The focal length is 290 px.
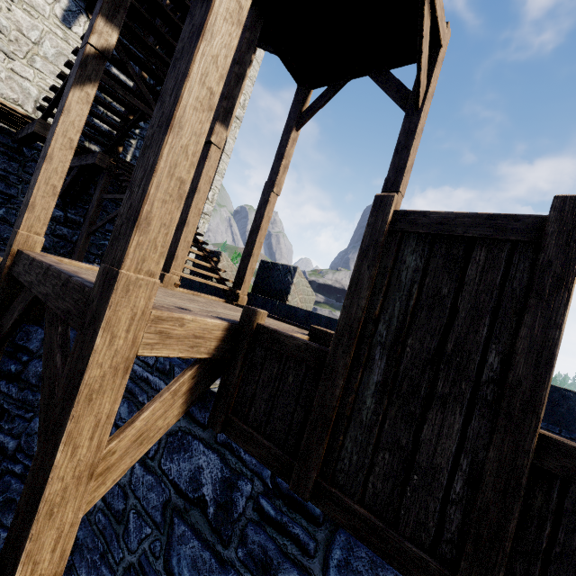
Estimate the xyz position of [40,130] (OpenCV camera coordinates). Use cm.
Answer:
(-589, -376, 686)

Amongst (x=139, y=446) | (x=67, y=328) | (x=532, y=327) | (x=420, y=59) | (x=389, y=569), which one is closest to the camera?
(x=532, y=327)

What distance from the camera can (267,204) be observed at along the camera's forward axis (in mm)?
6773

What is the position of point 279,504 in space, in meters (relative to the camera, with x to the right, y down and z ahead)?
(-0.06, 1.61, 2.14)

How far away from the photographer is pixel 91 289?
2.05 metres

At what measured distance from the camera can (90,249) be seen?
1007 centimetres

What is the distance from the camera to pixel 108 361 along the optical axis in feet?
5.85

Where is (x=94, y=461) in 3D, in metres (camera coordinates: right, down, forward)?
(-1.24, 1.11, 1.84)

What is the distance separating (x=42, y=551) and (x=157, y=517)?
1.32 meters

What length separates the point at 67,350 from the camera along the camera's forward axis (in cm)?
231

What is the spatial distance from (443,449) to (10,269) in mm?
4798

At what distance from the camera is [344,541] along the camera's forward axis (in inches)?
72.4

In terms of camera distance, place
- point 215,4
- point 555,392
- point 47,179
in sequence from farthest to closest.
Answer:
point 555,392, point 47,179, point 215,4

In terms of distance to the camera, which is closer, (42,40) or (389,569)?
(389,569)

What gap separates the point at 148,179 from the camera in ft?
5.93

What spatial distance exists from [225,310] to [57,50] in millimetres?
10486

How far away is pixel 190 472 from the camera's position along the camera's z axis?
271 cm

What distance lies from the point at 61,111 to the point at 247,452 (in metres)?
4.59

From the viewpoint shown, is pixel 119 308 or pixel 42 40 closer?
pixel 119 308

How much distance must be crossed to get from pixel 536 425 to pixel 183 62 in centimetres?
292

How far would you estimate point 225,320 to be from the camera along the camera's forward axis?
8.36ft

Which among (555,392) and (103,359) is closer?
(103,359)

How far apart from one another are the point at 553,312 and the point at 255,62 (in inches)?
676
